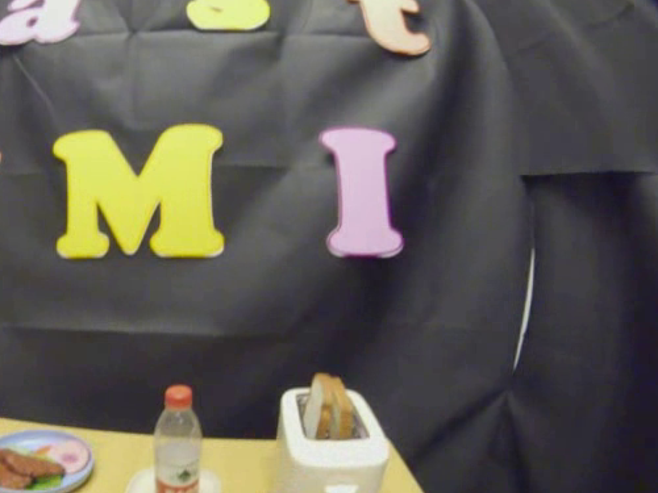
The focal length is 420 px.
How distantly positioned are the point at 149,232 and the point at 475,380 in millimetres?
834

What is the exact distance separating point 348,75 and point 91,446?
1038 mm

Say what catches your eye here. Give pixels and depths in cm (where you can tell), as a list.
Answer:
- white toaster [329, 456]: 41.6 cm
- water bottle [178, 454]

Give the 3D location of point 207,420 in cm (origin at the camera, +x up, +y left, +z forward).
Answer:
(-41.8, 23.9, 79.4)

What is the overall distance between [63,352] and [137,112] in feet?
2.023

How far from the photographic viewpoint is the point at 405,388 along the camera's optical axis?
910 millimetres

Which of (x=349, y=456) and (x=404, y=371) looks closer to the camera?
(x=349, y=456)

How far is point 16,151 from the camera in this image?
0.718 metres

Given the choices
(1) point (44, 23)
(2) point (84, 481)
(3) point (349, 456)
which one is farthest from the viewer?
(1) point (44, 23)

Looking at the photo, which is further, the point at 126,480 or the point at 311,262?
the point at 311,262

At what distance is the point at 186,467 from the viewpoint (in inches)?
16.54

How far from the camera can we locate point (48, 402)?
695mm

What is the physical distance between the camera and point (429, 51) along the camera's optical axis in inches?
37.45

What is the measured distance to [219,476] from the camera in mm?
562

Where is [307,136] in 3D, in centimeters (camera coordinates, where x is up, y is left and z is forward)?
(26.9, 3.0, 88.7)

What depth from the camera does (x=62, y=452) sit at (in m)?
0.507

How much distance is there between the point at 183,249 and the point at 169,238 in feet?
0.125

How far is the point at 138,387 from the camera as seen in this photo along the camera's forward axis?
0.757m
